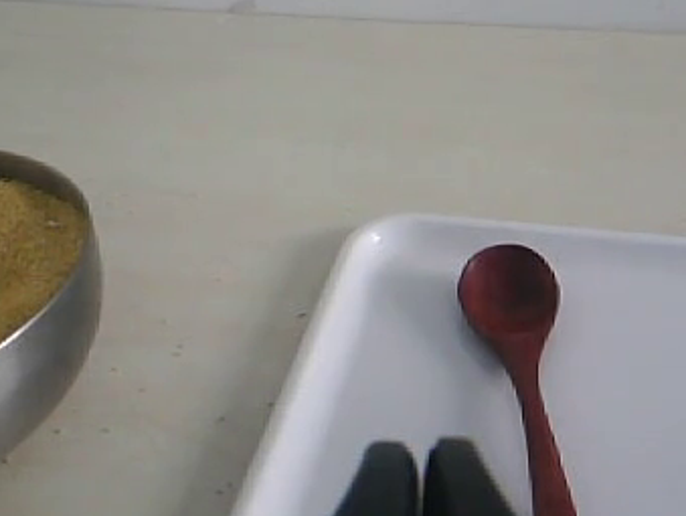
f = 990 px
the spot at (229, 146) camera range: 54 cm
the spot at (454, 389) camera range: 38 cm
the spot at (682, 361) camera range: 39 cm
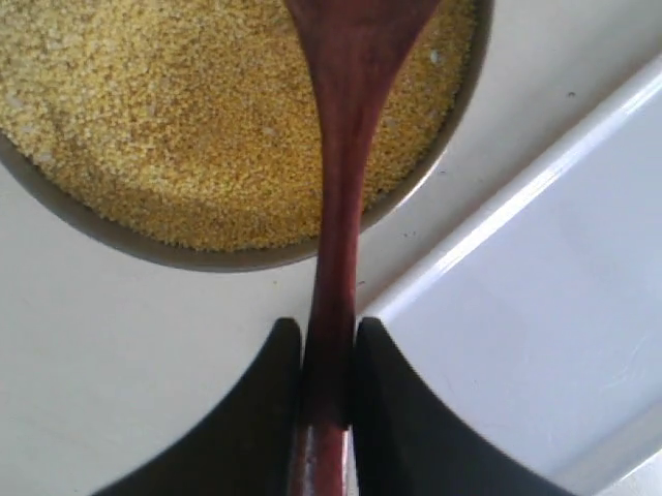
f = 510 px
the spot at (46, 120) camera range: 15 cm
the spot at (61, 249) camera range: 23 cm
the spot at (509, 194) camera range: 24 cm
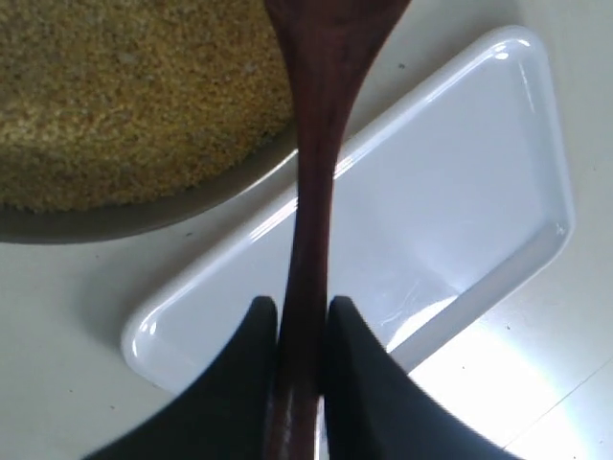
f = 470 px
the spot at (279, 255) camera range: 25 cm
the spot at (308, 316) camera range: 10 cm
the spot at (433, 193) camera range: 27 cm
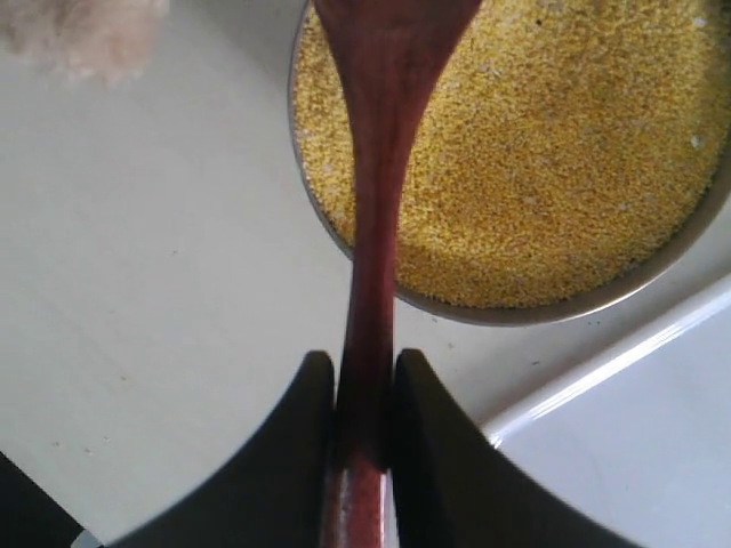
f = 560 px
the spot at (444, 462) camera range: 8 cm
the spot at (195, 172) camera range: 26 cm
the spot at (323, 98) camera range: 19 cm
